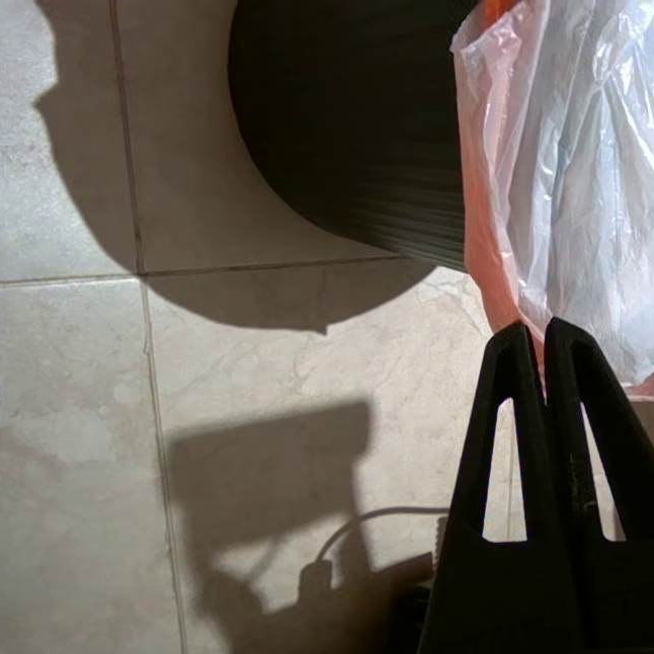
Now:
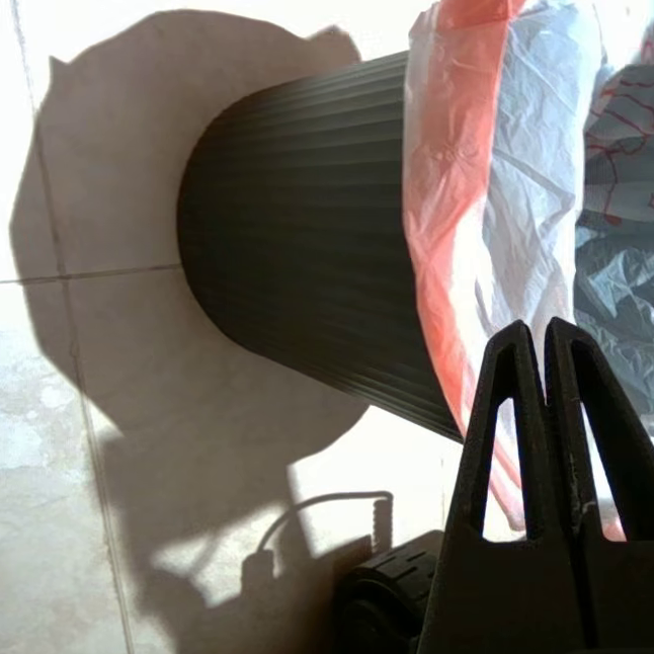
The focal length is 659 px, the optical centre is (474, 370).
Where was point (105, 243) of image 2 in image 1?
[185, 242]
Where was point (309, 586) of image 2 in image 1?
[366, 600]
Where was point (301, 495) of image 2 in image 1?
[364, 507]
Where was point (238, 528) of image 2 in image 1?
[299, 537]
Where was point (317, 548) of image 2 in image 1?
[377, 562]
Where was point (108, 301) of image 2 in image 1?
[184, 300]
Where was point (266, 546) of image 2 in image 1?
[325, 556]
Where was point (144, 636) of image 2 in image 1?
[199, 637]
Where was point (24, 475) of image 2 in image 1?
[93, 469]
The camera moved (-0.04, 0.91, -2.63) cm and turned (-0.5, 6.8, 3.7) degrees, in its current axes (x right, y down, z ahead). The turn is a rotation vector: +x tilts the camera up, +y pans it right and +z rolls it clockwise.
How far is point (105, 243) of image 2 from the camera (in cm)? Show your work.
In image 1: (185, 242)
Lens distortion: small
Corrected for the turn = (185, 242) rotated by (0.5, -6.8, -3.7) degrees = (77, 250)
Disparity in x = 77 - 105 = -28 px
Pixels from centre = 77 - 474 = -397 px
Depth = (focal length * move right - pixels from centre * move ahead) / disparity = (659 * (-0.04) - (-397) * (-2.63)) / (-28) = (-26.36 - 1044.11) / (-28) = -1070.47 / (-28) = 38.2 cm
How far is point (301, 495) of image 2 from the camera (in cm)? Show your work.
In image 1: (364, 507)
Lens distortion: small
Corrected for the turn = (364, 507) rotated by (0.5, -6.8, -3.7) degrees = (291, 514)
Disparity in y = 514 - 495 = 19 px
Pixels from centre = 514 - 370 = 144 px
Depth = (focal length * move down - pixels from centre * move ahead) / disparity = (659 * 0.91 - 144 * (-2.63)) / 19 = (599.69 - (-378.72)) / 19 = 978.41 / 19 = 51.5 cm
